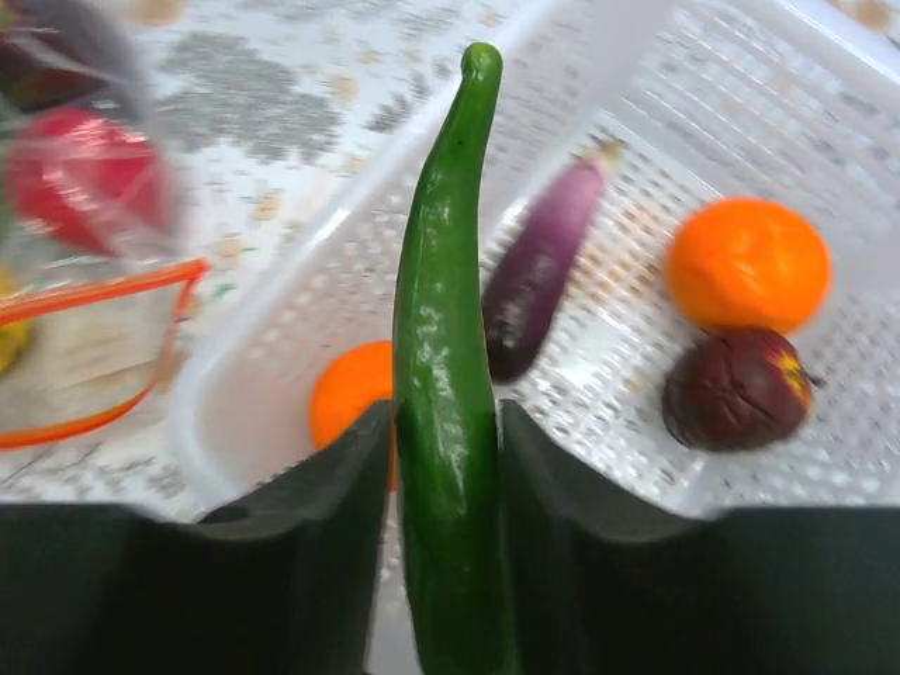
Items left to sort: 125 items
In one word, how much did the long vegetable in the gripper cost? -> Unknown
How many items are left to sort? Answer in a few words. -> 125 items
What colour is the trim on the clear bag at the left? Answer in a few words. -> Bright orange-red
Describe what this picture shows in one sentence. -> A gripper holds a long green vegetable above a white plastic basket with several fruits and vegetables in it, on a patterned surface.
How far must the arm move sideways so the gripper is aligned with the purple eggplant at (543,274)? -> right 49 mm
